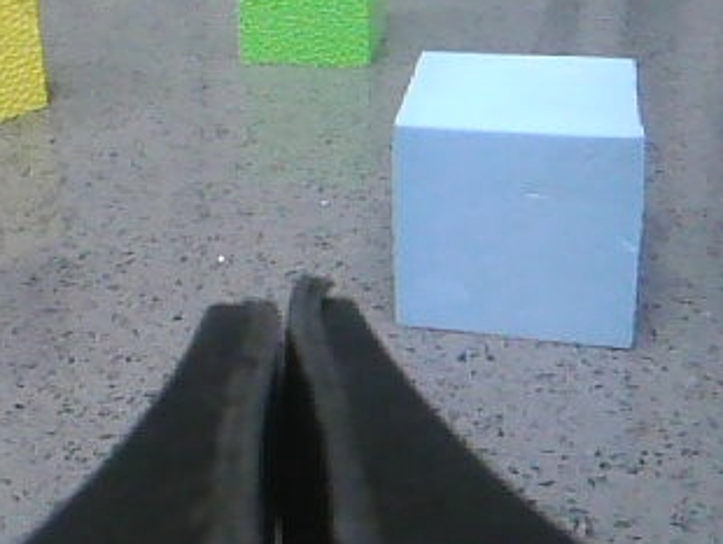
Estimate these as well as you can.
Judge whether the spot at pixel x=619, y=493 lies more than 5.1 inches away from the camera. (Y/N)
Y.
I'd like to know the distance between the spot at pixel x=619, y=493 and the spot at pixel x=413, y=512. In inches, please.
7.6
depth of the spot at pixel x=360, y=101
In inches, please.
18.6
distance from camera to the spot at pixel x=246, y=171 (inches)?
16.2
